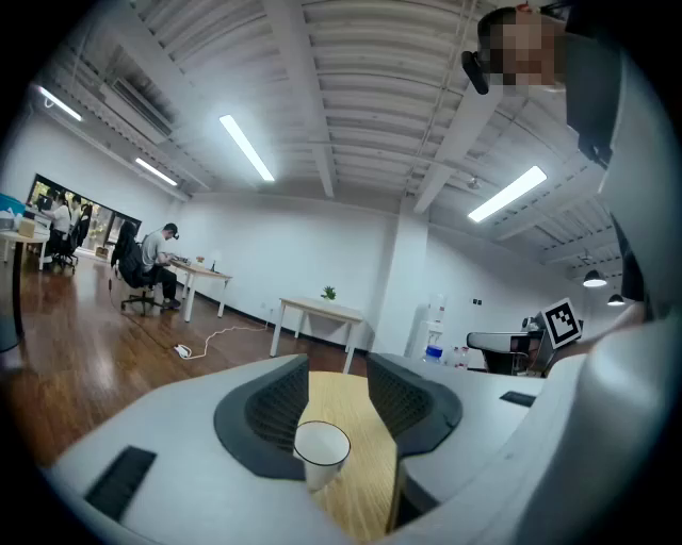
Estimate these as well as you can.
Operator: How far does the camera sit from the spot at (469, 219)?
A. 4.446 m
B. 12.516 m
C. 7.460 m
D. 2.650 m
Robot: D
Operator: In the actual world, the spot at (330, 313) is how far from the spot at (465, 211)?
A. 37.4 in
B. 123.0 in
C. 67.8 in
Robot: B
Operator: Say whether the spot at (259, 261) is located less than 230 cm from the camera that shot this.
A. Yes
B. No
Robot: B
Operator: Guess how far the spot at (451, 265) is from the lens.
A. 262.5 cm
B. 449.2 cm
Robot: A
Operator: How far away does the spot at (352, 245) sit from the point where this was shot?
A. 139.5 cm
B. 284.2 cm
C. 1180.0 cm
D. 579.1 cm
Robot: B
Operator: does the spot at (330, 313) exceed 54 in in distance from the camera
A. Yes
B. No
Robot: A
